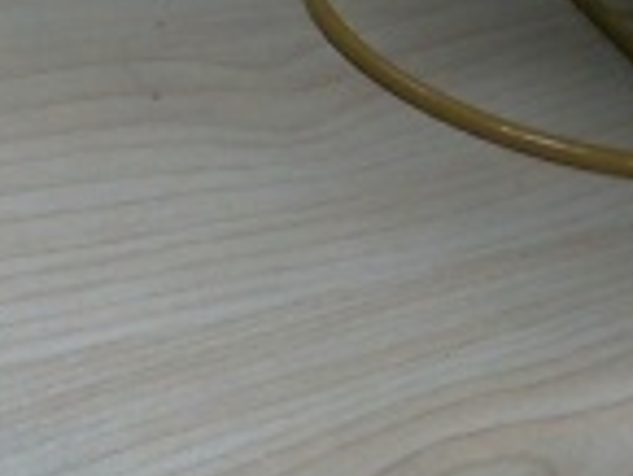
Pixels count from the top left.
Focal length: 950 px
Tell me the distance from the camera to the surface at <495, 403>. Report lengths in meters. -> 0.174
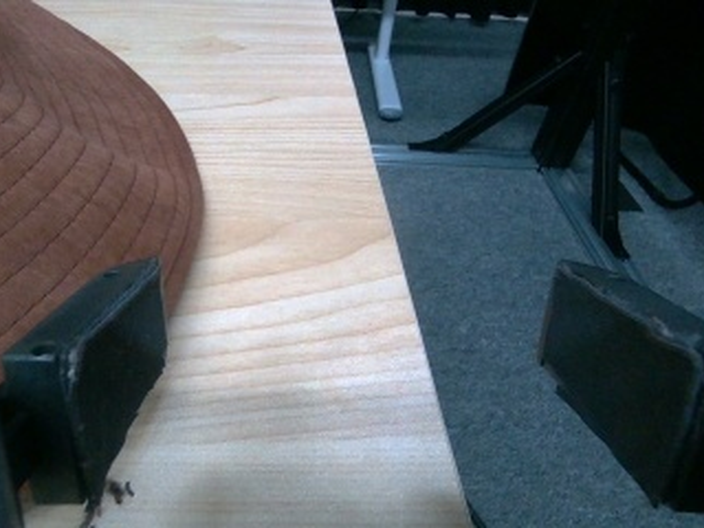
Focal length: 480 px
Tell me the distance from the camera to the grey floor at <500, 273>. Report lengths in meters. -> 1.038
